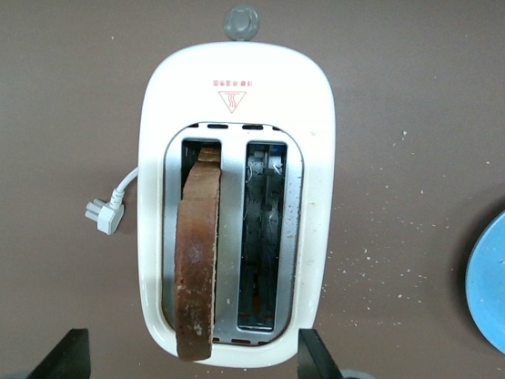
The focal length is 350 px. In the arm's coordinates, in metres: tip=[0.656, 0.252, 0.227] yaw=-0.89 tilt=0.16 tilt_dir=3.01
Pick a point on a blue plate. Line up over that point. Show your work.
Blue plate: at (485, 271)
Going straight down, the gripper lands at: (198, 323)
Error right in the picture ≈ 0.265 m
Error up in the picture ≈ -0.056 m, after correcting for the viewing angle (in raw pixels, the point is above the landing spot)
Picture right, in the arm's axes = (cos(yaw), sin(yaw)) = (cos(-0.89), sin(-0.89)) = (0.629, -0.777)
Picture up, in the arm's axes = (-sin(yaw), cos(yaw)) = (0.777, 0.629)
Move = error right × picture right + error up × picture up = 0.265 × (0.629, -0.777) + (-0.056) × (0.777, 0.629) = (0.123, -0.241) m
Target = tip + move = (0.656, 0.252) + (0.123, -0.241) = (0.779, 0.011) m
Distance to move = √(0.123² + (-0.241)²) = 0.271 m
Already lined up (within 0.02 m)? 0.271 ≥ 0.02, so no
